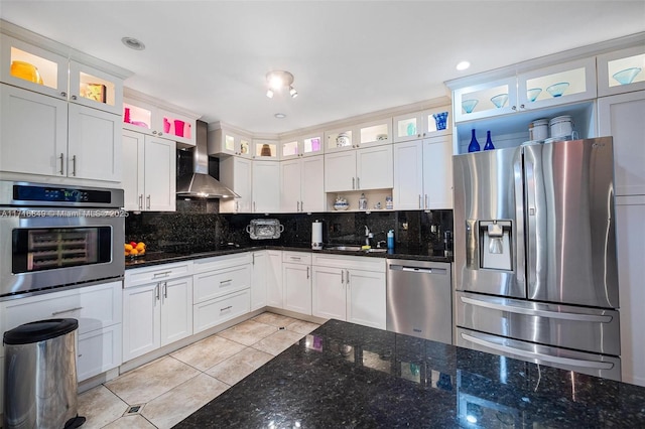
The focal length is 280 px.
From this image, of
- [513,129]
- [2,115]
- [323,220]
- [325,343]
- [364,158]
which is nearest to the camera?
[325,343]

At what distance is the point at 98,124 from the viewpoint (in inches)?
86.1

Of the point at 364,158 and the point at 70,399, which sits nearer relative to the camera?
the point at 70,399

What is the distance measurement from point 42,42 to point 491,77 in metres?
3.43

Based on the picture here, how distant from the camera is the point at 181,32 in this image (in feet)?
6.08

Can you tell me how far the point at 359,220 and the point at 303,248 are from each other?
0.86 metres

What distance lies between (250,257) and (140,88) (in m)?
2.15

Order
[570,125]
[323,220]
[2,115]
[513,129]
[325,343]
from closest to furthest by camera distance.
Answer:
[325,343] < [2,115] < [570,125] < [513,129] < [323,220]

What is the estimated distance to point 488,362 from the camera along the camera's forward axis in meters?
0.85

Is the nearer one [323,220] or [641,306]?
[641,306]

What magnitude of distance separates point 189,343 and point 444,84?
3657 mm

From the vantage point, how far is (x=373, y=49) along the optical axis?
2.06 meters

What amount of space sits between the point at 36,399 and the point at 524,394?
2.47 meters

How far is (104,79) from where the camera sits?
2230 millimetres

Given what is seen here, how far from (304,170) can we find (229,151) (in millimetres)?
1038

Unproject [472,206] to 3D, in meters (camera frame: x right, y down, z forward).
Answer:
(1.24, -0.06, 2.28)

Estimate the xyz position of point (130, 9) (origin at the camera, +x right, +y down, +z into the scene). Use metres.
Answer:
(-1.15, -1.23, 1.65)

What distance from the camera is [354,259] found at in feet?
10.2

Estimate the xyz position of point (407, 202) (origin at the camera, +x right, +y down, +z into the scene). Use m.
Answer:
(0.96, -0.13, 3.11)

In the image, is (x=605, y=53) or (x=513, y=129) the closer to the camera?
(x=605, y=53)

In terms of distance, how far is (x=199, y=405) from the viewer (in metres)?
1.98

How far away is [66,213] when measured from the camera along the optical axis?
1.96 metres

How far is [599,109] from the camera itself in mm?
2041
